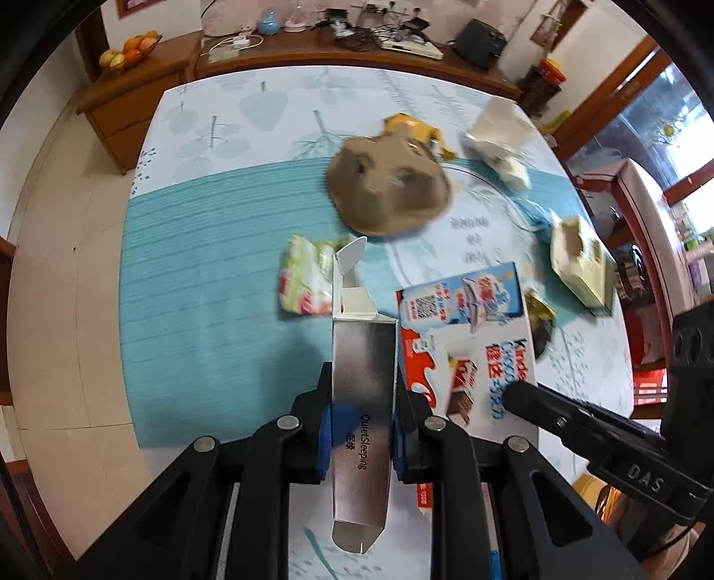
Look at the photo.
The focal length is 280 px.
<question>What's the depth of the point at 246,244 in this frame? Tell me briefly.</question>
<answer>Roughly 0.205 metres.</answer>
<question>How far do you reckon the silver box @ 364,379 is from the kinder box @ 469,339? Tell me briefly.</question>
<answer>Best guess: 0.093 metres.</answer>
<question>Based on this photo, what's the distance between the table @ 201,250 and the point at 347,231? Tell me briefly.</question>
<answer>They're about 0.123 metres apart.</answer>
<question>Please tell me the depth of the kinder box @ 469,339 as seen from the camera. Tell me briefly.</question>
<answer>0.152 metres or so.</answer>
